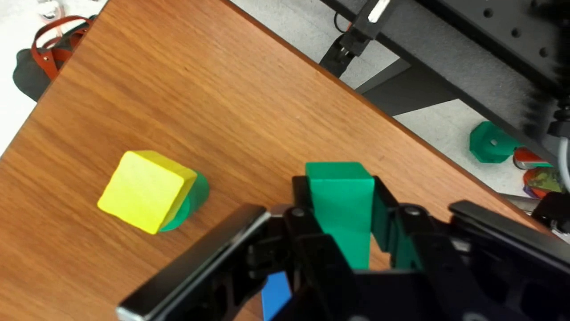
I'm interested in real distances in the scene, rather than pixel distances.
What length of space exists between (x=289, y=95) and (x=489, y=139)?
1.027 meters

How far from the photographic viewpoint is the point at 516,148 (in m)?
1.074

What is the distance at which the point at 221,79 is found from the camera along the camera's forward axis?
9.77 inches

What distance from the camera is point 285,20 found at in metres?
1.083

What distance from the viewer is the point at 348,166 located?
17.7cm

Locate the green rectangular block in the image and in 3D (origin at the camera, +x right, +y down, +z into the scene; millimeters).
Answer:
[340,209], at (27, 23, 158)

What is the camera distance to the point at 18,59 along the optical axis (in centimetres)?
76.0

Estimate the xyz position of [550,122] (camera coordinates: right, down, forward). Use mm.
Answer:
(214, -31, 264)

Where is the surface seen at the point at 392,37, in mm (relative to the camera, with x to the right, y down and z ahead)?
(85, -99, 260)

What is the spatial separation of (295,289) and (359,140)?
0.164 m

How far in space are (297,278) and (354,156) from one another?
6.27 inches

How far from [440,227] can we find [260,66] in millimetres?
176

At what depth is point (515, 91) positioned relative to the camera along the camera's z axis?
26.3 cm

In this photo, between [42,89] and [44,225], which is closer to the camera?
[44,225]

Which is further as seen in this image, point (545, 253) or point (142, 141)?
point (142, 141)

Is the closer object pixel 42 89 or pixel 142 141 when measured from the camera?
pixel 142 141

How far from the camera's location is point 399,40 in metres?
0.260

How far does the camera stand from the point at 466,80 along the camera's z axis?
0.860 feet
